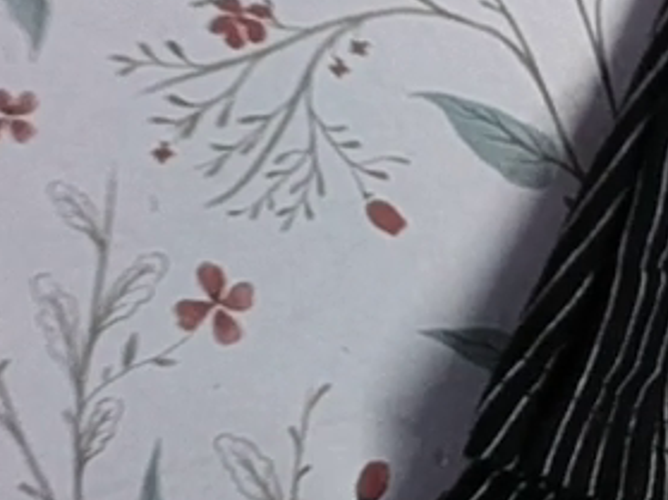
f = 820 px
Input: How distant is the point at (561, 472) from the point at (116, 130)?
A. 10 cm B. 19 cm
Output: A
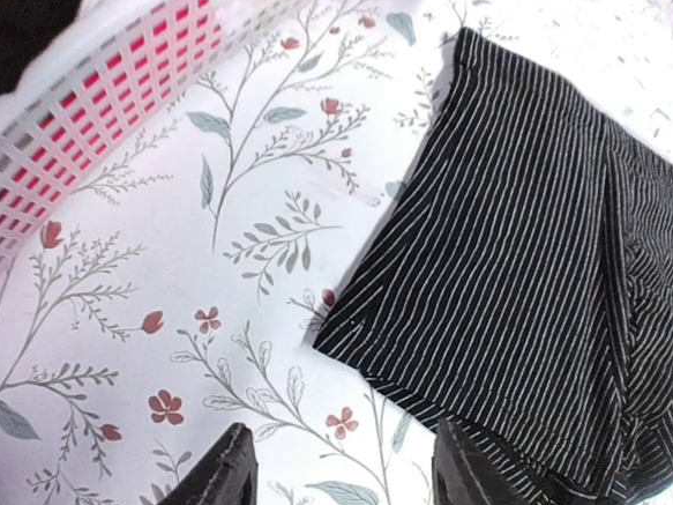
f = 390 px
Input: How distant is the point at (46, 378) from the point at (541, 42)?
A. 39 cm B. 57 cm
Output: A
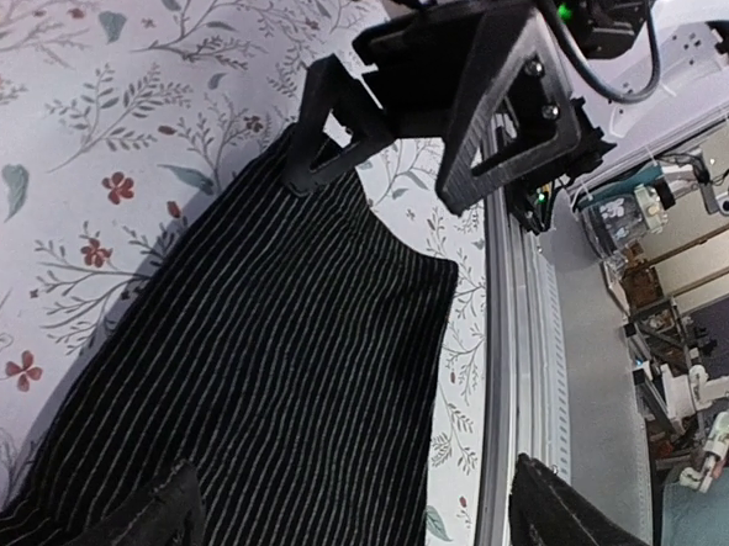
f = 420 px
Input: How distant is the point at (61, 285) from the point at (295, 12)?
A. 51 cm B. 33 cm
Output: B
